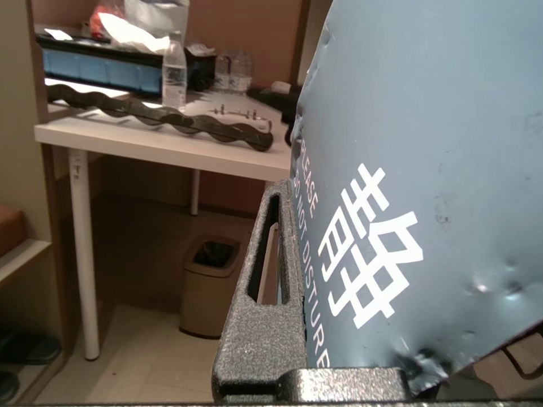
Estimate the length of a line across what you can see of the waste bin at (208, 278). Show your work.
True size ~ 35.7 cm
Edges: (195, 335), (218, 235)
Size in the image = sqrt((218 - 195)**2 + (335 - 235)**2) = 103 px
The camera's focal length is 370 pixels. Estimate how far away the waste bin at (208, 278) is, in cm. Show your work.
Depth = focal length * true size / size in the image = 370 * 35.7 / 103 = 128.2 cm
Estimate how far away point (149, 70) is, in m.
1.157
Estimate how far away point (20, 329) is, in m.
1.052
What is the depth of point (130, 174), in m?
2.108
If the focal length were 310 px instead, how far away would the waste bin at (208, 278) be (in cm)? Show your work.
Depth = focal length * true size / size in the image = 310 * 35.7 / 103 = 107.4 cm
